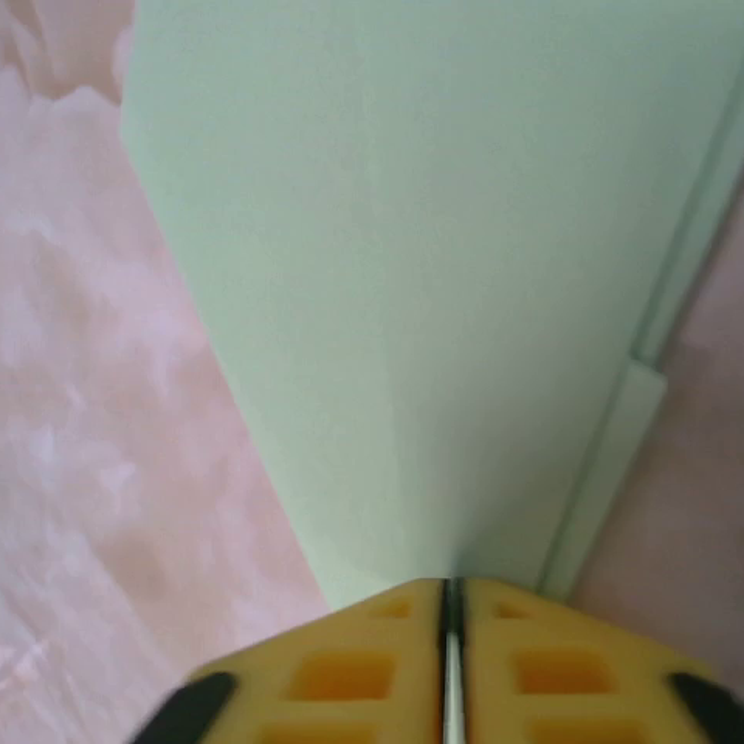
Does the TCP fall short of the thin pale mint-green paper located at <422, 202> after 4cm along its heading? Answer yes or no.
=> no
